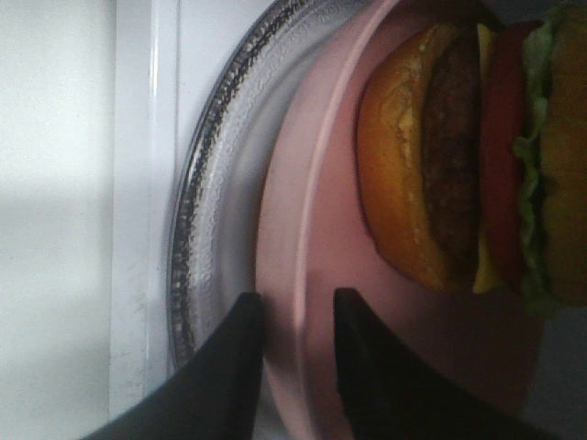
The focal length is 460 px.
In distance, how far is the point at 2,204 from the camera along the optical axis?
0.146m

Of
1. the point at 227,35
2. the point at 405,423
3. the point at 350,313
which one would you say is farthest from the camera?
the point at 227,35

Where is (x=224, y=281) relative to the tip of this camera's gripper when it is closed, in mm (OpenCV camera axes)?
(-22, -6, 27)

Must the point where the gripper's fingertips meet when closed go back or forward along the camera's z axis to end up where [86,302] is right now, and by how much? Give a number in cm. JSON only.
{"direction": "forward", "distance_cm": 4.0}

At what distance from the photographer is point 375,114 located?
0.513 feet

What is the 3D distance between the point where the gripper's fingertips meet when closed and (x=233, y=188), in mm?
50

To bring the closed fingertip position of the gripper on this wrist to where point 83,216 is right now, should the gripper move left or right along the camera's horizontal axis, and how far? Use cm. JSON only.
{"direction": "left", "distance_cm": 7.3}

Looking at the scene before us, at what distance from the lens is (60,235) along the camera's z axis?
15.5 cm

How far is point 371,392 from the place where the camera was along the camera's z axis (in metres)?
0.084

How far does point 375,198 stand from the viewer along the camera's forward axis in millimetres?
162

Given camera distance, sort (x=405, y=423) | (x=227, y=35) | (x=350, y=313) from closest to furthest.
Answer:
(x=405, y=423), (x=350, y=313), (x=227, y=35)

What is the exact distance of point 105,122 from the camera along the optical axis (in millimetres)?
164

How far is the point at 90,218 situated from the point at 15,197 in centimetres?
2.3

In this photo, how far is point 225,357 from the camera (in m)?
0.083

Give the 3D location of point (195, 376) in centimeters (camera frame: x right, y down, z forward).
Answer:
(-1.6, 2.8, 7.6)

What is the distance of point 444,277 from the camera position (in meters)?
0.163

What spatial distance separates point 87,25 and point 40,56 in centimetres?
1.9

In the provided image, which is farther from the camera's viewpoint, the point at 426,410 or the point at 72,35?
the point at 72,35

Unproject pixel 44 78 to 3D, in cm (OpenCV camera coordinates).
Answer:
(-8.2, -4.1, 15.3)

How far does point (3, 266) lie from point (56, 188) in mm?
29

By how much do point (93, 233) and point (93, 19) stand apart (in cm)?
7.4

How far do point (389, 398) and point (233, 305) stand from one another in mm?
42

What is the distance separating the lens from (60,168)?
0.511 ft

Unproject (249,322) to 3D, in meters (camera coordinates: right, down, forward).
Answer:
(-0.009, 0.025, 0.097)

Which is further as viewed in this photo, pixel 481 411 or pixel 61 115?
pixel 61 115
